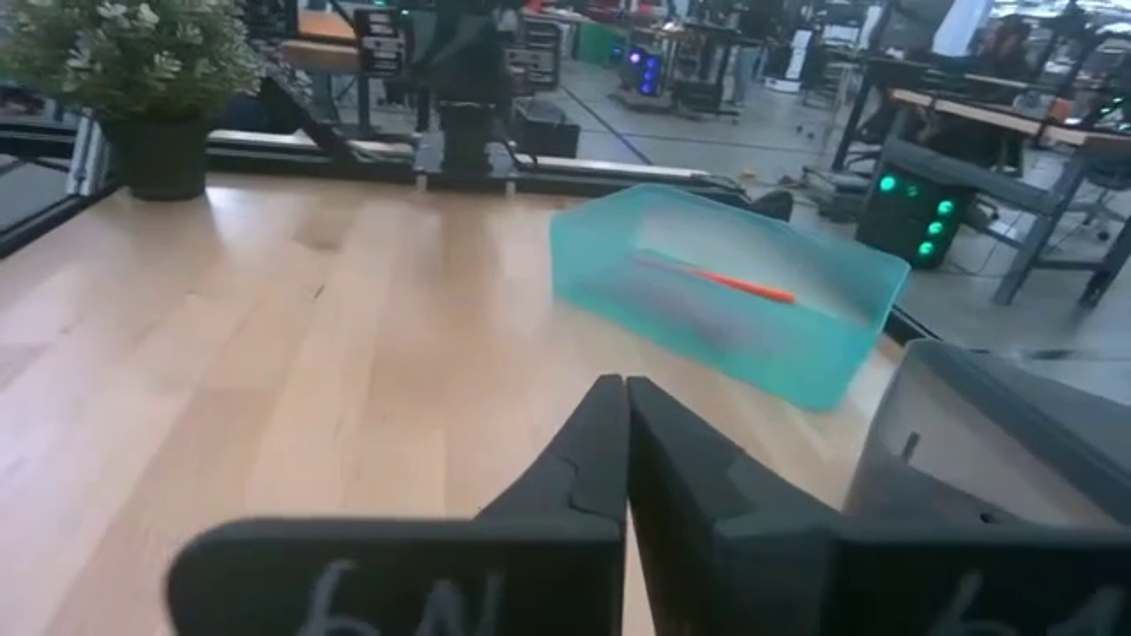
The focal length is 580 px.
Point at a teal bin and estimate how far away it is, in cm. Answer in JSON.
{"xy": [810, 345], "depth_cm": 37.3}
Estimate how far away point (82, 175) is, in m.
0.556
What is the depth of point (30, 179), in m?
0.568
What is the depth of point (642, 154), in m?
4.402
